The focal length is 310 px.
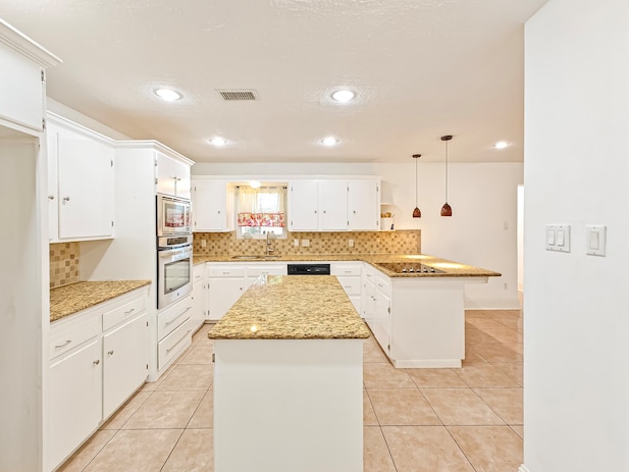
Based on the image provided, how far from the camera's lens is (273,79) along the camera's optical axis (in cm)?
211

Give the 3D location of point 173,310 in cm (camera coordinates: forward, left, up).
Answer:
(305, 138, -73)

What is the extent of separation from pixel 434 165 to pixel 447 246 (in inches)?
51.6

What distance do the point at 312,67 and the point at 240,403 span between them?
194 centimetres

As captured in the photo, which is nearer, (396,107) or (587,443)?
(587,443)

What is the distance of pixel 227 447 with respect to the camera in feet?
4.67

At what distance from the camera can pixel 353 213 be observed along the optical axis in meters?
4.57

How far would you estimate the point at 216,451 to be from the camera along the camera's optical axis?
4.69 feet

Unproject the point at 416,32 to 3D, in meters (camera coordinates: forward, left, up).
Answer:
(1.60, -0.53, 1.06)

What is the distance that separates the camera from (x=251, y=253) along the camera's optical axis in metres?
4.95

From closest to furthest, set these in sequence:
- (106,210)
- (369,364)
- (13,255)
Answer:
(13,255) → (106,210) → (369,364)

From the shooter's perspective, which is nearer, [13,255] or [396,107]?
[13,255]

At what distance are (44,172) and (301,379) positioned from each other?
1.52 m

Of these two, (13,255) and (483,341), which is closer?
(13,255)

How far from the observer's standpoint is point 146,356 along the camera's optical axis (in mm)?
2652

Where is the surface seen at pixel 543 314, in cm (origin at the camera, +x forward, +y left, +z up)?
(143, -107, -37)

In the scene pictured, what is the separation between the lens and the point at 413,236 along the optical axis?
16.3 feet

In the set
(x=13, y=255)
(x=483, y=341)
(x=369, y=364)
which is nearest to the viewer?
(x=13, y=255)

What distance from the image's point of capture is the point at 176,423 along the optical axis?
7.07 ft

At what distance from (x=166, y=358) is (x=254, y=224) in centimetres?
246

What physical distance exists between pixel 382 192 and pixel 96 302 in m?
4.00

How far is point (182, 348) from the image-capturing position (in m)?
3.31

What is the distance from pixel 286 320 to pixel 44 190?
4.22ft
